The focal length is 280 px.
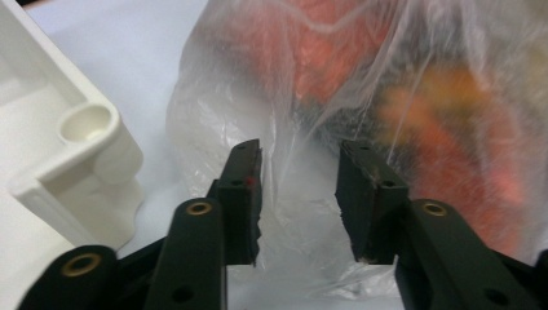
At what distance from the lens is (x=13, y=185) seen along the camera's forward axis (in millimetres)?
77

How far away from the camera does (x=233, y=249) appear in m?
0.078

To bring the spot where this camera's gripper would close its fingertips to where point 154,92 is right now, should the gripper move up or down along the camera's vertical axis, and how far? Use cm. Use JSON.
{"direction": "up", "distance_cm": 5.6}

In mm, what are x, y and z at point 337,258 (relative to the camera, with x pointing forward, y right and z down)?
(136, 31, 50)

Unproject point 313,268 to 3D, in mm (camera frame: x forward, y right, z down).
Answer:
(142, 20, 57)

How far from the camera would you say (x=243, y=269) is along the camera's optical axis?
0.144 meters

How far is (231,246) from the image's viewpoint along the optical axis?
0.078 m

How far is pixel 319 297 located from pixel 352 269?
2.1 centimetres

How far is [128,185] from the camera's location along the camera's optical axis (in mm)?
136

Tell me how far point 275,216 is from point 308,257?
2.7 cm

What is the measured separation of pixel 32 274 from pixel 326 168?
0.535 ft

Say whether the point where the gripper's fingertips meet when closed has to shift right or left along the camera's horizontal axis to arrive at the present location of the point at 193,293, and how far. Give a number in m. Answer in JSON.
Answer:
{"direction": "left", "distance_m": 0.023}

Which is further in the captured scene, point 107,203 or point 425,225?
point 107,203

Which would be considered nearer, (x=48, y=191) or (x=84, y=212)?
(x=48, y=191)

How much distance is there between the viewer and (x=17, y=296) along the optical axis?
0.136 metres

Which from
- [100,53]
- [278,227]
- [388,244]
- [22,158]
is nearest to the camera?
[388,244]

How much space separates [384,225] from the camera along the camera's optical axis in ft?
0.252

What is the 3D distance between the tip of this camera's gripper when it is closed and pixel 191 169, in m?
0.084

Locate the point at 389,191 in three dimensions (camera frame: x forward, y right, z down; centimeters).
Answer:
(7.3, 3.0, 1.0)

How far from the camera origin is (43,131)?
0.191m

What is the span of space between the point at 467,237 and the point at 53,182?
110 millimetres

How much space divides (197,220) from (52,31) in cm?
29.3

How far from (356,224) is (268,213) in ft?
0.235

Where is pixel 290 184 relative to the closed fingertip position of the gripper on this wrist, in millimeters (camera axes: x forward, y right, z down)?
(51, 0, 9)

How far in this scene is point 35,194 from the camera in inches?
3.10

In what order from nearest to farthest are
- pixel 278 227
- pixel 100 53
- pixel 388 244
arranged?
pixel 388 244 → pixel 278 227 → pixel 100 53

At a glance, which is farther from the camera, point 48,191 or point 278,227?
point 278,227
